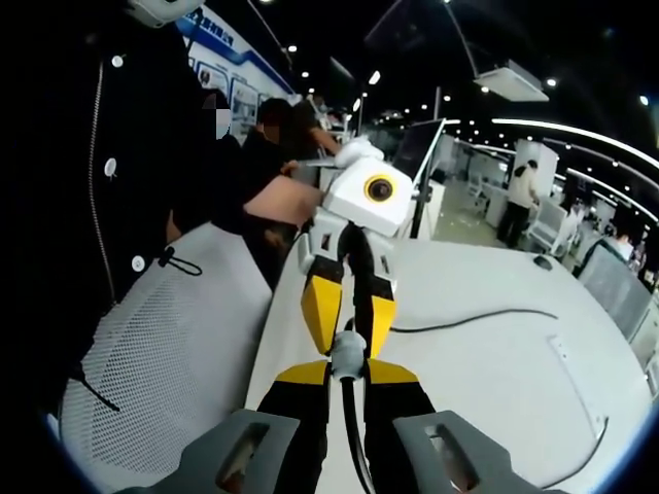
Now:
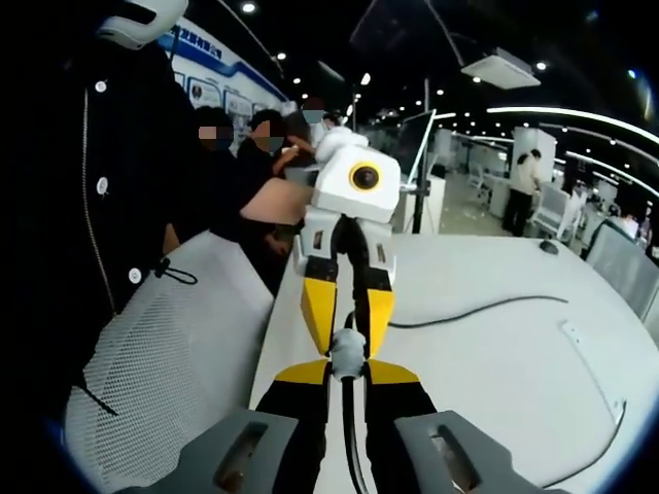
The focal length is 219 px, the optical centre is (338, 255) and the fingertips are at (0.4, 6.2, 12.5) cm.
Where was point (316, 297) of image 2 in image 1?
[323, 298]
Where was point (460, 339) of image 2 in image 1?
[454, 345]
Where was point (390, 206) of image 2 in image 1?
[399, 220]
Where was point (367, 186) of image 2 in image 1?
[380, 198]
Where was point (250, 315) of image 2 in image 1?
[249, 310]
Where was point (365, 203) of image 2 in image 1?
[375, 214]
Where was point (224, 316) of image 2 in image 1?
[224, 310]
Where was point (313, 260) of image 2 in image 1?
[321, 260]
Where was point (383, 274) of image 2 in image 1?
[386, 284]
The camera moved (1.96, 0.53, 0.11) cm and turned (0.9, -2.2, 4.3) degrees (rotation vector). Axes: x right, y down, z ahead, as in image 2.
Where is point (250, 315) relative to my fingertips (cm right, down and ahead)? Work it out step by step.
In image 1: (249, 310)
Lens distortion: small
Without the rotation = (249, 310) rotated by (-0.9, 2.2, -4.3) degrees = (263, 319)
Disparity in x = 263 - 250 = 13 px
Pixels from centre = 263 - 338 = -75 px
Depth = (focal length × move right - pixels from centre × move ahead) / disparity = (219 × 1.96 - (-75) × 0.11) / 13 = (429.24 - (-8.25)) / 13 = 437.49 / 13 = 33.7 cm
Right of the camera ≈ -14.7 cm
Down from the camera ≈ 10.0 cm
From the fingertips = (right, down, depth) - fingertips = (-14.7, 10.0, 33.7) - (0.4, 6.2, 12.5) = (-15.1, 3.8, 21.2) cm
Between the fingers? no
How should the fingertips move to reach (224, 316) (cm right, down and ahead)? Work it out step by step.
In image 1: (224, 310)
Lens distortion: too large to triangulate
Estimated depth ≈ 28.1 cm
Right of the camera ≈ -16.6 cm
Down from the camera ≈ 8.9 cm
From the fingertips = (right, down, depth) - fingertips = (-16.6, 8.9, 28.1) - (0.4, 6.2, 12.5) = (-17.0, 2.7, 15.6) cm
Between the fingers? no
